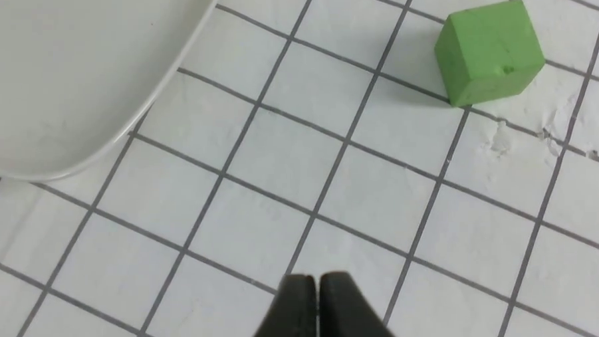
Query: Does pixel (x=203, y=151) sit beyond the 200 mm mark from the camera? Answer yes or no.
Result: yes
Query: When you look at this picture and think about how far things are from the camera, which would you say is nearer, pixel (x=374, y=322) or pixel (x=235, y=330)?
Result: pixel (x=374, y=322)
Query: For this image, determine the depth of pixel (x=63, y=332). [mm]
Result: 273
